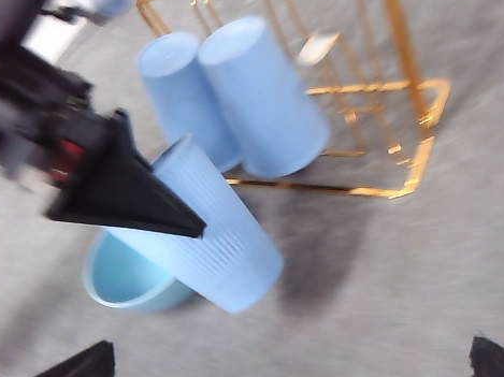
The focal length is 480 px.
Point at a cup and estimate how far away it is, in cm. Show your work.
Position in the image: (277, 122)
Edge pixels: (234, 22), (297, 170)
Span in pixels = √((297 − 234)² + (170 − 22)²) = 161 px
Actual span ≈ 12.5 cm
Depth = focal length × actual span / span in pixels = 480 × 12.5 / 161 = 37.3 cm
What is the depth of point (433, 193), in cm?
39.1
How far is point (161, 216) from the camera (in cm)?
25.6
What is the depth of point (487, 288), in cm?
33.2
